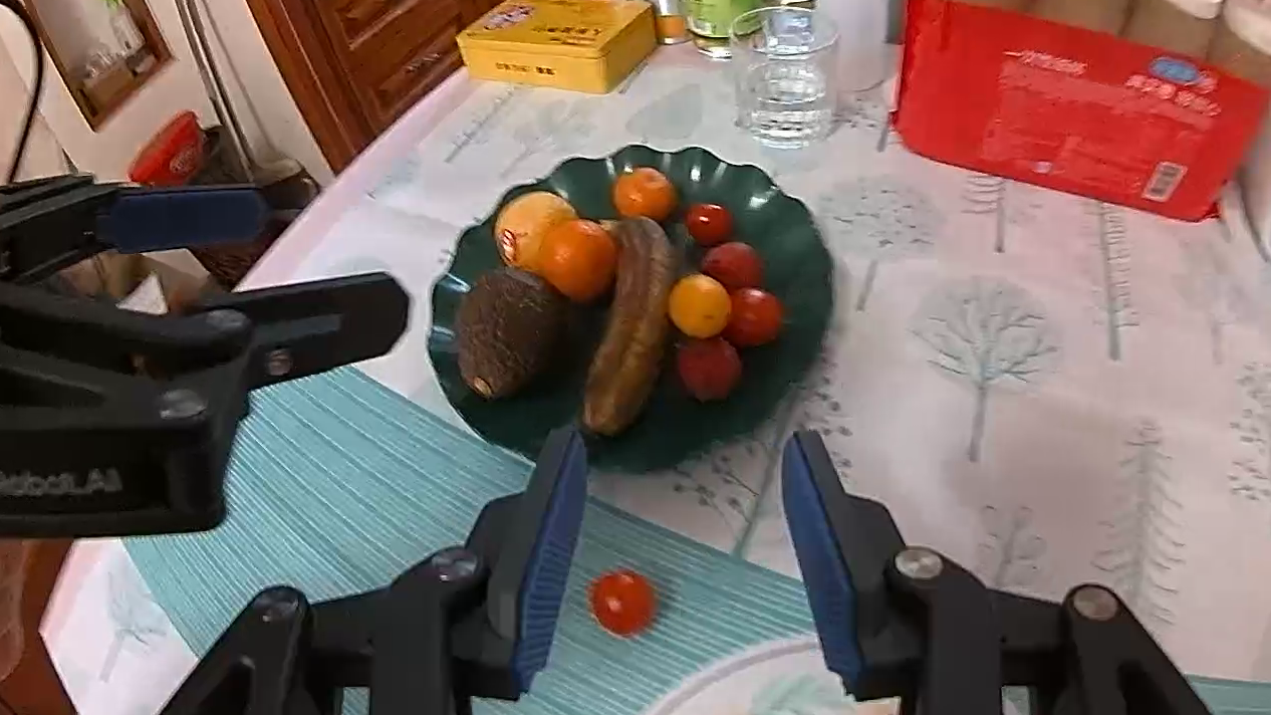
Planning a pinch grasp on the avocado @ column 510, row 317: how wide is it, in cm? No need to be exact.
I'd estimate 6 cm.
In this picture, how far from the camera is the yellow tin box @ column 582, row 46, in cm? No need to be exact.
Estimated at 51 cm.
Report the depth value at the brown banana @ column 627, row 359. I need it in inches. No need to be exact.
12 in or so.
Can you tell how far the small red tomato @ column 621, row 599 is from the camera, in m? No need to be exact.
I'd estimate 0.24 m.
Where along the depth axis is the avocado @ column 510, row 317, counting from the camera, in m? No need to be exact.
The depth is 0.30 m.
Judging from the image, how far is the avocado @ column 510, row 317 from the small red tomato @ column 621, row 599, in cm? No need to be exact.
roughly 15 cm
